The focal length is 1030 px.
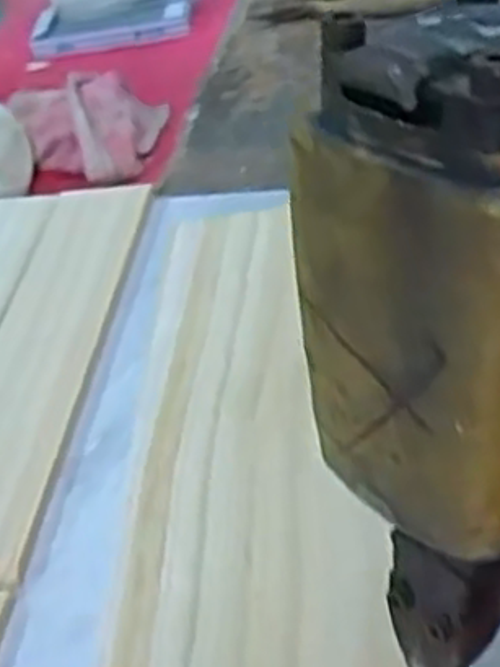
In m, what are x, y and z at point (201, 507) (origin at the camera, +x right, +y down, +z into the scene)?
(-0.016, 0.059, 0.344)

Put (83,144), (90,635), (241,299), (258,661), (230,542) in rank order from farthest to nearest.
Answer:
(83,144) → (241,299) → (90,635) → (230,542) → (258,661)

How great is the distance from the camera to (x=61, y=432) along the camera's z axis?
1.601 ft

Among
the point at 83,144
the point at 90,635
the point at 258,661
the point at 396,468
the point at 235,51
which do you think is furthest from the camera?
the point at 235,51

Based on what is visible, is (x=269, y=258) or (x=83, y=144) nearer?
(x=269, y=258)

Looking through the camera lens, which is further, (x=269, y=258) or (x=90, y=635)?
(x=269, y=258)

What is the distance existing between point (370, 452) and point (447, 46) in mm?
84

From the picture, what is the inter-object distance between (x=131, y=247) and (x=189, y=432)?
21.7cm

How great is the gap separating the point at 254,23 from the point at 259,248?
388 mm

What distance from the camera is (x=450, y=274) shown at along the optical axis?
0.174 metres

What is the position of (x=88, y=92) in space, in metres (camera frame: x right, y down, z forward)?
(-0.104, -0.156, 0.681)

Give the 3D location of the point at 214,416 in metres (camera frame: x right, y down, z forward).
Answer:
(-0.013, 0.031, 0.384)

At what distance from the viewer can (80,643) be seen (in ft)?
1.239

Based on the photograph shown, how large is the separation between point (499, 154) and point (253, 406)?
0.228 metres

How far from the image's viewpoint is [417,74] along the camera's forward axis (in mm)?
166

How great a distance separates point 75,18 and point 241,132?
24.1cm

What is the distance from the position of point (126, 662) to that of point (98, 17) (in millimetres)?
640

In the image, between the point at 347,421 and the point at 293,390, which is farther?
the point at 293,390

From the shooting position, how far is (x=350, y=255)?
19.2 cm

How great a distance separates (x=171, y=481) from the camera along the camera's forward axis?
1.175ft

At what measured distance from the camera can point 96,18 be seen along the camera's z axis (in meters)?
0.832

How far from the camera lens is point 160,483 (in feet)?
1.182

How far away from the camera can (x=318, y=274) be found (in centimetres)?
20.4
